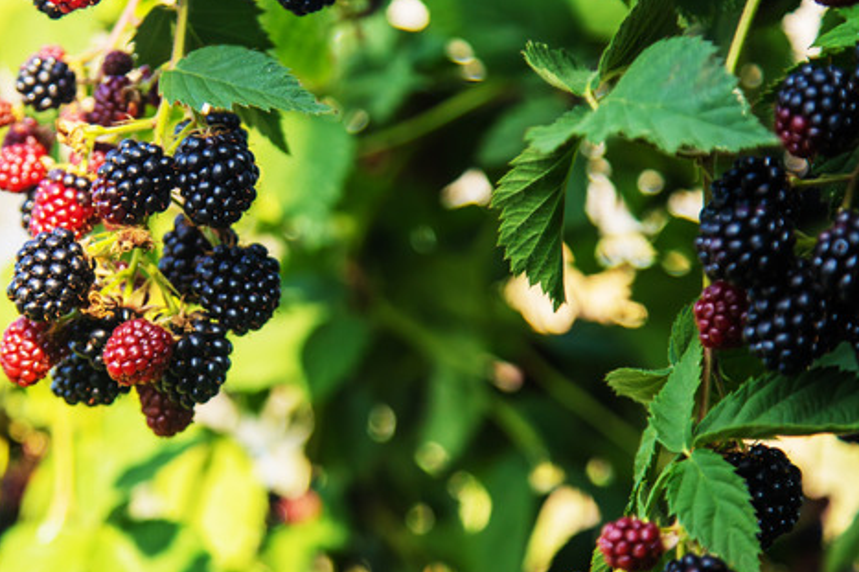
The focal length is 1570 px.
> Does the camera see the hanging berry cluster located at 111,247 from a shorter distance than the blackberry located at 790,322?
No.
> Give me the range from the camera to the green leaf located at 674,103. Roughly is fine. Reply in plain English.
The depth of the green leaf located at 674,103 is 13 inches.
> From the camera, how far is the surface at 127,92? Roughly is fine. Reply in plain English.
The distance from the camera to the surface at 127,92 is 17 inches.
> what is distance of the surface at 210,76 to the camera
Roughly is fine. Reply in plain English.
Looking through the camera, the surface at 210,76 is about 15 inches away.
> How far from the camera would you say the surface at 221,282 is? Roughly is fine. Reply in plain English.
The camera sees the surface at 221,282 at a depth of 15 inches.
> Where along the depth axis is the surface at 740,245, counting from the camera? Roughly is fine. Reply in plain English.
Seen from the camera, the surface at 740,245 lies at a depth of 13 inches.
